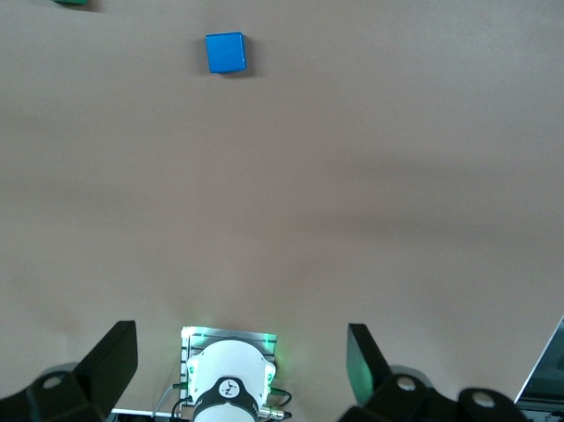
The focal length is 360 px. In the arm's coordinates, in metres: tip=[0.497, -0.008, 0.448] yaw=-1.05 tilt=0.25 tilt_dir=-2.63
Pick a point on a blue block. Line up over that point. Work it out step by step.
Blue block: pixel (225, 47)
Spot straight below the gripper: (260, 140)
Gap right in the image ≈ -0.045 m
Gap up in the image ≈ 0.138 m
Image right, in the arm's axes = (cos(yaw), sin(yaw)) = (cos(-1.05), sin(-1.05)) = (0.498, -0.867)
Image up, in the arm's axes = (-sin(yaw), cos(yaw)) = (0.867, 0.498)
Move = gap right × image right + gap up × image up = -0.045 × (0.498, -0.867) + 0.138 × (0.867, 0.498) = (0.097, 0.108) m
Target = tip + move = (0.497, -0.008) + (0.097, 0.108) = (0.594, 0.100) m
Length of the move = √(0.097² + 0.108²) = 0.145 m
Lined up before moving (within 0.02 m)? 0.145 ≥ 0.02, so no
